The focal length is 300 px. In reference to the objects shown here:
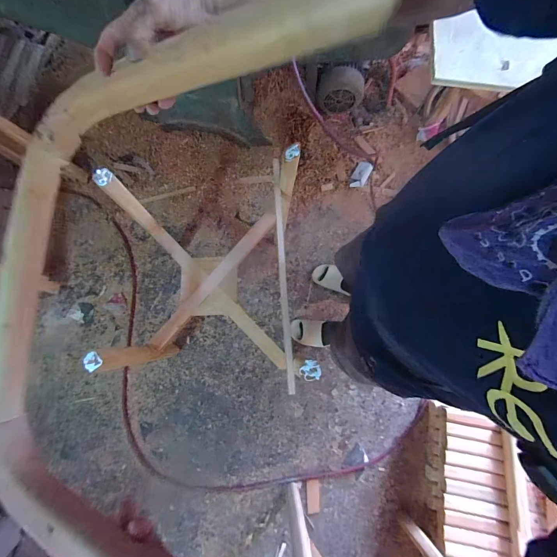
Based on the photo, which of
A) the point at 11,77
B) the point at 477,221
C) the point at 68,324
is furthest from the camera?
the point at 11,77

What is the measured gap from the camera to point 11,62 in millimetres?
1390

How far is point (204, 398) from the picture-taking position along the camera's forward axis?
1230 mm

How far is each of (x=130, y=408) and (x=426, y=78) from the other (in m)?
2.066

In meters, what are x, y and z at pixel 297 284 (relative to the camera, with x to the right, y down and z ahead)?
(0.082, 0.021, 1.344)

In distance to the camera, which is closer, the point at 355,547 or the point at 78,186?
the point at 355,547

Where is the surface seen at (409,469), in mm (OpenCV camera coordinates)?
(510, 744, 1204)

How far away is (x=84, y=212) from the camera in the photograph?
1.350 m

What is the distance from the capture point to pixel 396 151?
1.508 metres

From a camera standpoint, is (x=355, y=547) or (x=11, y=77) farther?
(x=11, y=77)

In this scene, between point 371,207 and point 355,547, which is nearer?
point 355,547

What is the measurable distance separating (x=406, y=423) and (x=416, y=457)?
0.127m

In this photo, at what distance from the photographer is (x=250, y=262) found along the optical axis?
53.20 inches

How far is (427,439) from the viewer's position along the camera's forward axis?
120.4 cm

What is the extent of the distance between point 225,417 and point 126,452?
40.1cm

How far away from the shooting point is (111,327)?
1.270 meters

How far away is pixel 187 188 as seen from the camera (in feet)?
4.550

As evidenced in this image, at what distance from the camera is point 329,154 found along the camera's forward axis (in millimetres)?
1436

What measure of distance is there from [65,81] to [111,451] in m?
1.582

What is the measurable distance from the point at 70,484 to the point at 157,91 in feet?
4.664

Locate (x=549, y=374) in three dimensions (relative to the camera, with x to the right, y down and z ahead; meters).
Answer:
(0.103, 0.036, 0.117)

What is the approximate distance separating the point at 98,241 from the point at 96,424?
770 millimetres

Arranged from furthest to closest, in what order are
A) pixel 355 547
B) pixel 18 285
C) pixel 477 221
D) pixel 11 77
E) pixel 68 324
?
pixel 11 77 → pixel 68 324 → pixel 355 547 → pixel 18 285 → pixel 477 221
